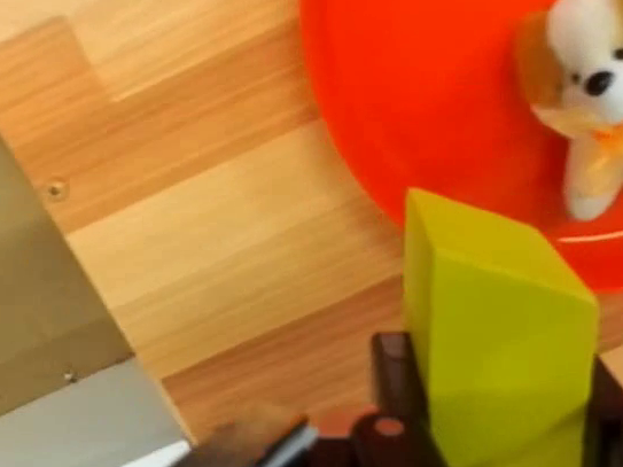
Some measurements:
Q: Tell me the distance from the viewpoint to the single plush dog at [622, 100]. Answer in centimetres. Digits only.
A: 22.5
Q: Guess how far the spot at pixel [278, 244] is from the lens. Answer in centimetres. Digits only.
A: 28.0
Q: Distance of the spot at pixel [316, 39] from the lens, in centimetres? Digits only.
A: 24.8
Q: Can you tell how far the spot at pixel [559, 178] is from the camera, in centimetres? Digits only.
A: 27.2
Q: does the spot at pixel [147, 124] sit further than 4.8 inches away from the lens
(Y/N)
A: Y.
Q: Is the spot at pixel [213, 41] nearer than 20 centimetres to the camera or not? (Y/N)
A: N.
